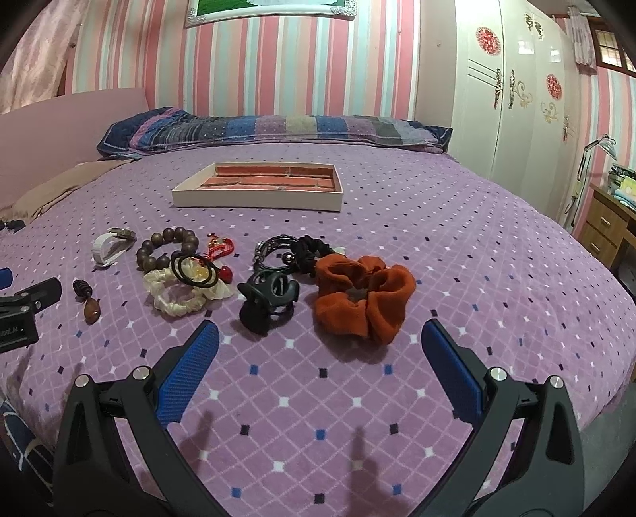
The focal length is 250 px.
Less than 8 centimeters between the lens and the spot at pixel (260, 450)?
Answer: No
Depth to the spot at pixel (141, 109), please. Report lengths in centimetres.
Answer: Approximately 138.0 centimeters.
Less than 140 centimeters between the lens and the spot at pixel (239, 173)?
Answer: Yes
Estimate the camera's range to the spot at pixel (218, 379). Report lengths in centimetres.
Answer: The camera is 16.1 centimeters from the spot at pixel (218, 379).
